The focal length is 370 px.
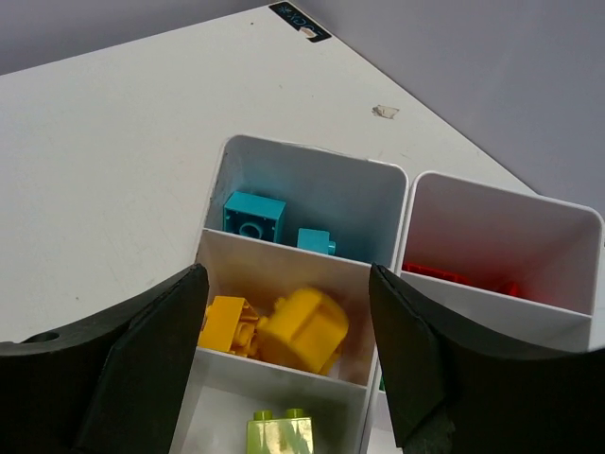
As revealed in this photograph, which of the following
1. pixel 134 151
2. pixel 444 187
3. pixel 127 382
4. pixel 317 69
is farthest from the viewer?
pixel 317 69

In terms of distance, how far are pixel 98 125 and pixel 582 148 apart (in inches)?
17.99

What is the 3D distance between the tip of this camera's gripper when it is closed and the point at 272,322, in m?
0.056

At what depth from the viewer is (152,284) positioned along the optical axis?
281 mm

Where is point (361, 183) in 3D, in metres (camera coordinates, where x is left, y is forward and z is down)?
(-0.031, 0.197, -0.026)

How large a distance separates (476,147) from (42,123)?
0.453 m

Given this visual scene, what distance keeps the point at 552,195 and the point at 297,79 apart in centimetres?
30.3

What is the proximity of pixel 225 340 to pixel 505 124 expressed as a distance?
1.134 feet

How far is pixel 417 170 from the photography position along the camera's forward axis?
1.227 feet

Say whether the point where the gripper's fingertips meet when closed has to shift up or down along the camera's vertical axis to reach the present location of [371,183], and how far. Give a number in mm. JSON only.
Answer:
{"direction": "up", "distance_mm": 42}

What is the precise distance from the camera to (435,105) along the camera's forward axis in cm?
42.8

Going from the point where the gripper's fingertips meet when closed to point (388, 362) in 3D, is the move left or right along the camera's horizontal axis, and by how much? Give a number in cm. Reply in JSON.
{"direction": "right", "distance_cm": 3.4}

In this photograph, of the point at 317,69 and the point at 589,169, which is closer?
the point at 589,169

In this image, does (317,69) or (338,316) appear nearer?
(338,316)

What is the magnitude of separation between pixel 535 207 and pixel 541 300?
0.057 metres

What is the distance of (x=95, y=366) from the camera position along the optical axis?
0.069m

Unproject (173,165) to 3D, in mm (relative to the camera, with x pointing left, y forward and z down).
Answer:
(122, 349, -64)

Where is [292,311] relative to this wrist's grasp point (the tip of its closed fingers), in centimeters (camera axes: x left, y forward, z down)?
(-0.1, 4.6, 2.5)

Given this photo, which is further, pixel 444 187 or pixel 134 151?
pixel 134 151

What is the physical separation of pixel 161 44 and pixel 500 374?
52.1 cm

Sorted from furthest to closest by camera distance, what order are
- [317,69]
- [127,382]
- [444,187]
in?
1. [317,69]
2. [444,187]
3. [127,382]

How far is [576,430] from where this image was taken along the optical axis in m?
0.045

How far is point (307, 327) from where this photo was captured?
0.194 meters

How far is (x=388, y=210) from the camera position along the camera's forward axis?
197 mm

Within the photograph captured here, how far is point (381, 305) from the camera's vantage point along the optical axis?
131 mm

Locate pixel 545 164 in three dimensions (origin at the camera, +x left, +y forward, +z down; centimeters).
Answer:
(-23.6, 35.6, -6.7)

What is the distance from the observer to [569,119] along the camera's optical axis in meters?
0.322
